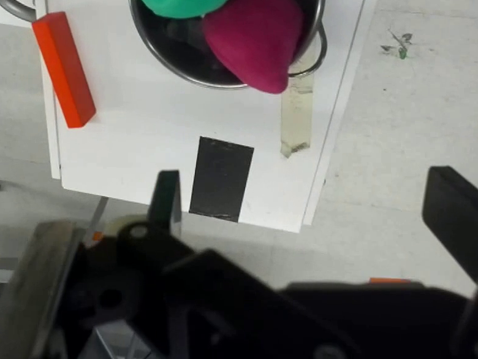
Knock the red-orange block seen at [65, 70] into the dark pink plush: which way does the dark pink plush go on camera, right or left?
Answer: Right.
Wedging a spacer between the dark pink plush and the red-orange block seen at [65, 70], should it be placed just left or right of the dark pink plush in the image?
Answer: Left.
